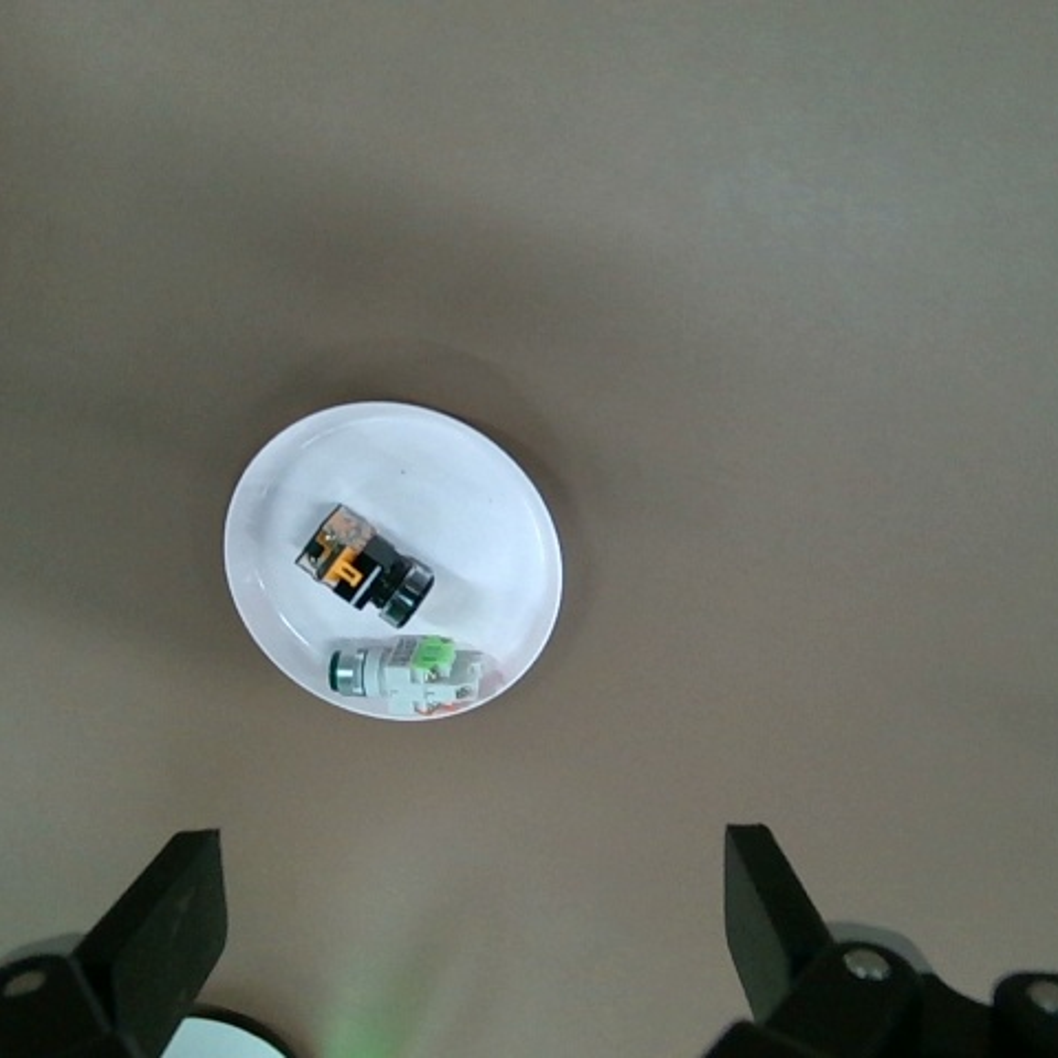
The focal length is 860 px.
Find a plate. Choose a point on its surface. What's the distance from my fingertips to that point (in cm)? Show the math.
Where the fingertips would meet: pixel (473, 843), depth ≈ 16.4 cm
Plate: pixel (424, 474), depth ≈ 45.1 cm
Ahead = object depth - fingertip depth = 45.1 - 16.4 = 28.7 cm
Right of the fingertips ≈ -4.5 cm
Down from the fingertips ≈ -9.0 cm
Straight-line distance = √(ahead² + right² + down²) = √(28.7² + (-4.5)² + (-9.0)²) = 30.4 cm
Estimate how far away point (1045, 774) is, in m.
0.483
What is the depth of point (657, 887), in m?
0.536
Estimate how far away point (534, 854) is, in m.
0.536
